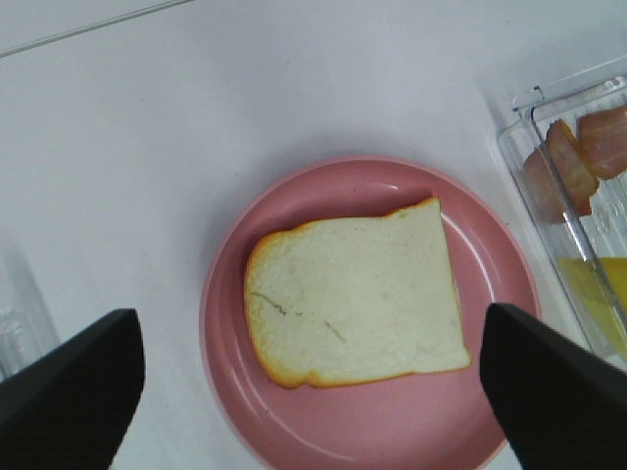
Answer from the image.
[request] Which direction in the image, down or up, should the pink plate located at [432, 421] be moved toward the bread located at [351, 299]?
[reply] up
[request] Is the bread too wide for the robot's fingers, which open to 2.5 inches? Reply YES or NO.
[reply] YES
